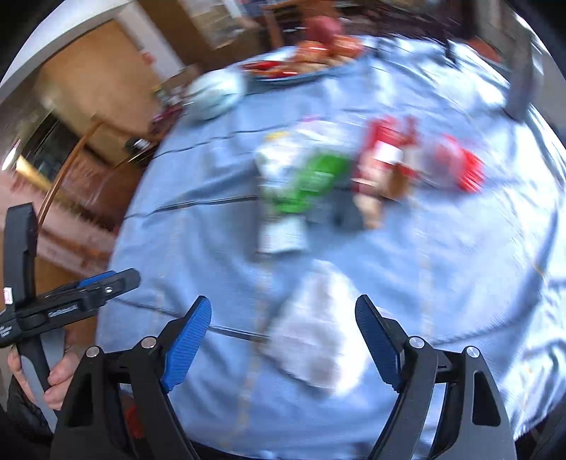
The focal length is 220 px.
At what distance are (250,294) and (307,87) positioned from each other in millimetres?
388

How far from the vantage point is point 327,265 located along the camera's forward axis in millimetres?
179

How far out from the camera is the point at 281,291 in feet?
0.673

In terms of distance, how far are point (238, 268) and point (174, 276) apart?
0.326ft

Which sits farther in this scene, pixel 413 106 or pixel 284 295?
pixel 413 106

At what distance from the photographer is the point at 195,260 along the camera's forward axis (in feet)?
0.839

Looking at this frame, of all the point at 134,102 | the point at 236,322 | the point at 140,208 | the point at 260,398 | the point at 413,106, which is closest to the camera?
the point at 260,398

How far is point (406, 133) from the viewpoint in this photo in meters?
0.189

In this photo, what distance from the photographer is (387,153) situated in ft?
0.569

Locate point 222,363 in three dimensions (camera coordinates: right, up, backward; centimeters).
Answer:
(-6.3, -12.4, -19.0)

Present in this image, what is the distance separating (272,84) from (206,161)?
24.4 cm

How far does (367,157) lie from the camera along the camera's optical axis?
17.4 centimetres

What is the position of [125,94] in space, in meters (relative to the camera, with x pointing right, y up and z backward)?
(-1.489, 1.377, -1.265)

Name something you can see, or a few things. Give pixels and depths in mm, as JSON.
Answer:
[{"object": "crumpled white napkin", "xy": [314, 335], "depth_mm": 160}, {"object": "green label", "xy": [301, 187], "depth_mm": 206}]

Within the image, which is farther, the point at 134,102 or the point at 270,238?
the point at 134,102

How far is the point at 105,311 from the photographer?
0.907 feet

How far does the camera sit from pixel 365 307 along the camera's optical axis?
0.095 metres

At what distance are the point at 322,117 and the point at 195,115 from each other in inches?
11.40
